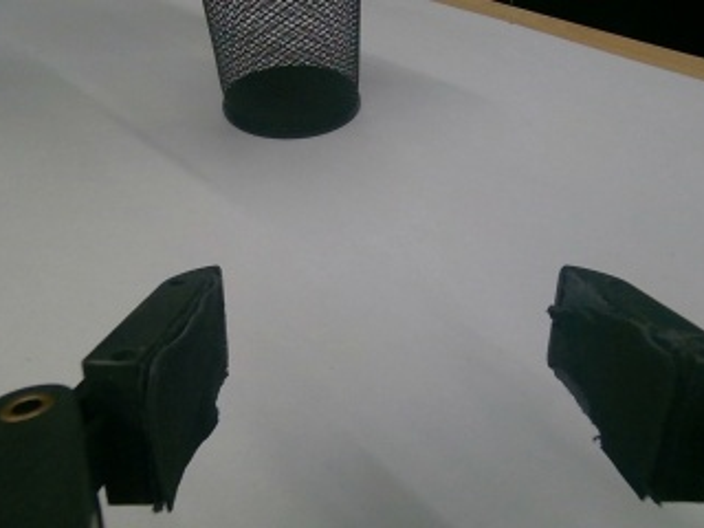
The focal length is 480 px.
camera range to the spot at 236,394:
15 centimetres
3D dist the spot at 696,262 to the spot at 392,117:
17 centimetres
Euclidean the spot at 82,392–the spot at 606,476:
14 centimetres
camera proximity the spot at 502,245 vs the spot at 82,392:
The spot at 82,392
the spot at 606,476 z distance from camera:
14 centimetres
